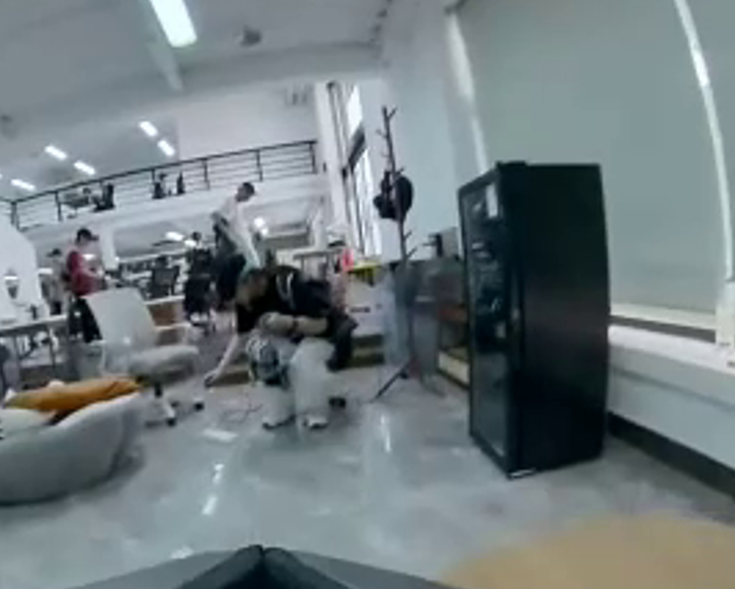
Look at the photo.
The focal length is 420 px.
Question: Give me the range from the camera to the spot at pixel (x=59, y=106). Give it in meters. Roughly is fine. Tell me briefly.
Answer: About 3.1 meters.

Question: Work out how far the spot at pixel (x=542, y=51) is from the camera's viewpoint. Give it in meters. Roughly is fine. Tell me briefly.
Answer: About 2.0 meters.

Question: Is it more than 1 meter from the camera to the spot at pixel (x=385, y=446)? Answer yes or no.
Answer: Yes

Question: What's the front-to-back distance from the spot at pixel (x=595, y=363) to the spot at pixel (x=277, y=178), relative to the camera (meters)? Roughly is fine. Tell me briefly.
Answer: About 3.4 meters further away.

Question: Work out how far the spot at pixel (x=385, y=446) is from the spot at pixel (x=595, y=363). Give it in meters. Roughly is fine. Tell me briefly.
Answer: About 0.9 meters apart.

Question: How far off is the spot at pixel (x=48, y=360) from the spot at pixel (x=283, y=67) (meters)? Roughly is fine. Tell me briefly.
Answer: About 3.6 meters, straight-line.

